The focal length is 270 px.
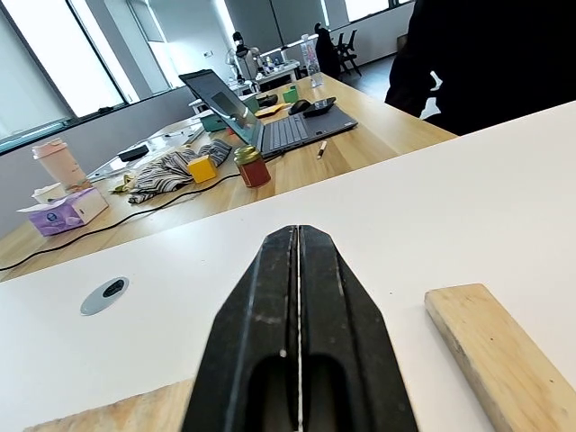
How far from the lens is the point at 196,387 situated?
0.053m

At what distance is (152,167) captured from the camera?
74.8 cm

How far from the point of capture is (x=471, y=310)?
0.169 meters

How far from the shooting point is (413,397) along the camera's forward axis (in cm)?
15.4

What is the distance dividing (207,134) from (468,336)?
120.1 centimetres

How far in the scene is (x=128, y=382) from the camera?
229mm

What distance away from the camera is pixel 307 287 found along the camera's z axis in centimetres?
6.3

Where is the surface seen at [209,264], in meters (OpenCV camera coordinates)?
(-0.105, 0.048, 0.341)

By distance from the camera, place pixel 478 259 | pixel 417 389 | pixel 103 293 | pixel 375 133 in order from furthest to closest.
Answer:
pixel 375 133
pixel 103 293
pixel 478 259
pixel 417 389

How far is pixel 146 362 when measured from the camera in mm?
241

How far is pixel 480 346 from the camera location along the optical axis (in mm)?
150

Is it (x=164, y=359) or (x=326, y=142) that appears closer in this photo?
(x=164, y=359)

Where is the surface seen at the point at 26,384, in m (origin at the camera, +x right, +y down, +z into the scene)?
(-0.260, 0.155, 0.261)

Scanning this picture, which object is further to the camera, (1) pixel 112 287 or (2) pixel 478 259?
(1) pixel 112 287

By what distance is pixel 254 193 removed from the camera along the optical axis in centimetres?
52.6

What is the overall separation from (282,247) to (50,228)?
844mm

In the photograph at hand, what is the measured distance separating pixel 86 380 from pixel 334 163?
462 millimetres

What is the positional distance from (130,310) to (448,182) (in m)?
0.397

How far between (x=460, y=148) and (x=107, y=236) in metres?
0.657

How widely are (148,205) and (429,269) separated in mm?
630

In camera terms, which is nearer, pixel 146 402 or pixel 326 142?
pixel 146 402

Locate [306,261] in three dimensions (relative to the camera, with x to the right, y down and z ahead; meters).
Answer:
(0.003, 0.009, 0.070)

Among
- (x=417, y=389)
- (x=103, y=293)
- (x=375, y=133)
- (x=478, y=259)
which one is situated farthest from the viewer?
(x=375, y=133)
